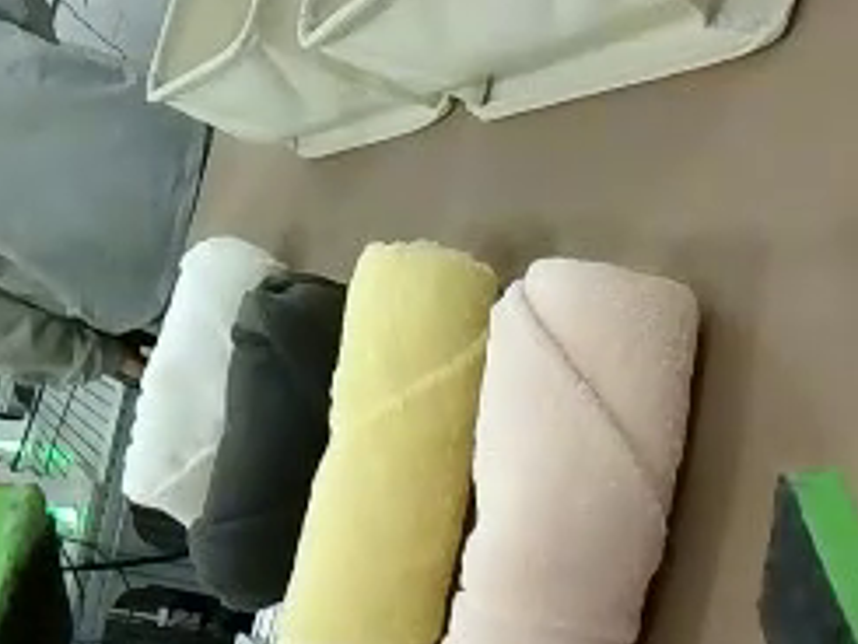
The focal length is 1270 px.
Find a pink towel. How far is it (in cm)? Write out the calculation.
Location: (590, 362)
Edges: (473, 531), (656, 563)
Apparent size = sqrt((656 - 473)^2 + (563 - 531)^2) = 186 px
Real size ≈ 7.0 cm
Depth = focal length * real size / apparent size = 1270 * 7.0 / 186 = 47.8 cm
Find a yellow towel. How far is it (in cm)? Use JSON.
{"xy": [372, 579], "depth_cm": 57.8}
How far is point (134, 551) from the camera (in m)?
2.123
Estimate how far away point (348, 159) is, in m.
0.919
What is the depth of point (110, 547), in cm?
209.7
